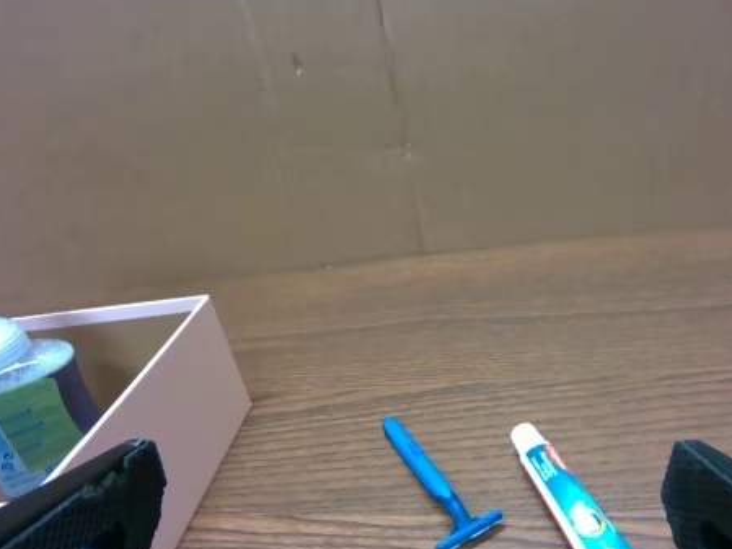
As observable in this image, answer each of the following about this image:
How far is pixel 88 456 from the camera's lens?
264mm

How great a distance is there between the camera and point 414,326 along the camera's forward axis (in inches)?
19.58

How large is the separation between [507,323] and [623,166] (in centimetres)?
23.3

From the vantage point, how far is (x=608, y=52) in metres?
0.504

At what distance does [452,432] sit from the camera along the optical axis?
0.360 metres

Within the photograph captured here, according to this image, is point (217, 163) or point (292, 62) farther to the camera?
point (217, 163)

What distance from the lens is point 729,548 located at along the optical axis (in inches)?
3.00

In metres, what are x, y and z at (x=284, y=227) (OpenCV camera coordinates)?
(-0.099, -0.058, 0.662)

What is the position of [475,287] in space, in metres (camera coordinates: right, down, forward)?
(0.113, 0.014, 0.539)

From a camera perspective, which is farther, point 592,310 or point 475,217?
point 475,217

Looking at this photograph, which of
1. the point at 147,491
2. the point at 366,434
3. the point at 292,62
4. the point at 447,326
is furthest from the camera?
the point at 292,62

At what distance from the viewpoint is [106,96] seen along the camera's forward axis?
2.063ft

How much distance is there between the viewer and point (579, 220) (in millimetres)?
584

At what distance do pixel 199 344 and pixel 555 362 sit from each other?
26.4 cm

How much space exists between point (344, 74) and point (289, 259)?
23.8 cm

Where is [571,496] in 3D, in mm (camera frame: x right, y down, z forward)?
(108, 116, 267)

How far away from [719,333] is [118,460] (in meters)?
0.437

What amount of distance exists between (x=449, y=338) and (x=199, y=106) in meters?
0.387

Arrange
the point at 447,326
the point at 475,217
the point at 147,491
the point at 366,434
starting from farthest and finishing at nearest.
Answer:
the point at 475,217, the point at 447,326, the point at 366,434, the point at 147,491

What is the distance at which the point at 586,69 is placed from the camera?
515 mm

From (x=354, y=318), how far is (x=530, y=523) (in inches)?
11.33

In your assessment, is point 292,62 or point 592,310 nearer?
point 592,310

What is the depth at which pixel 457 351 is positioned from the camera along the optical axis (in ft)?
1.465
